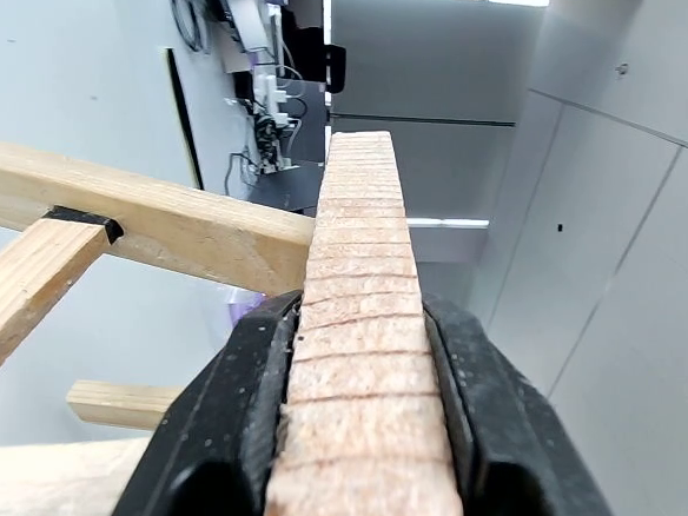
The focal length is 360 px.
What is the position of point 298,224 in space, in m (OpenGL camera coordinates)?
(-0.016, 0.012, -0.129)

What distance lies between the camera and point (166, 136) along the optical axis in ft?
1.701

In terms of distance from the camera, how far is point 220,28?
2.480 feet

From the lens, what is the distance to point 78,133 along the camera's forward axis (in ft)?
1.102

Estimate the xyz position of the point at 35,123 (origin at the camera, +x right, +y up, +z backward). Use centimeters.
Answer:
(-24.0, 10.5, -28.8)

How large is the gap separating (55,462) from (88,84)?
392mm

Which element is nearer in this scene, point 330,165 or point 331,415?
point 331,415

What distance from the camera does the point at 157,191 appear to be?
13.4 centimetres

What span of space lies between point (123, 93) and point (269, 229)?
15.69 inches

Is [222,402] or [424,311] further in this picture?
[424,311]

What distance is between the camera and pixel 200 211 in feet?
0.424

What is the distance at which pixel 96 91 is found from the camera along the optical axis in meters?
0.363

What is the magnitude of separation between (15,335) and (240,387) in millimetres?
86

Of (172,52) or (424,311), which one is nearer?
(424,311)

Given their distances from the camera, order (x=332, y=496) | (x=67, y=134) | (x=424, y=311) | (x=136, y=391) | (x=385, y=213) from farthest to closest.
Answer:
1. (x=67, y=134)
2. (x=136, y=391)
3. (x=385, y=213)
4. (x=424, y=311)
5. (x=332, y=496)

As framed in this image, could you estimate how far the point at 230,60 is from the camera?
0.789 m

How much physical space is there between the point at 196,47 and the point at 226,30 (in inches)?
6.61

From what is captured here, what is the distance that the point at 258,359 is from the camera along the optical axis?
0.213 ft

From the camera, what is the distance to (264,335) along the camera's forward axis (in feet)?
0.230

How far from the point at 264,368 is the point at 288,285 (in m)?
0.072

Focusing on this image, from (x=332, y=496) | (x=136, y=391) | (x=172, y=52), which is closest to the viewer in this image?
(x=332, y=496)

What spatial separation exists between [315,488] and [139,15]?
1.860 feet

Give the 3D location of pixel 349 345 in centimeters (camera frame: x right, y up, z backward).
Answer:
(0.1, -1.8, -7.3)
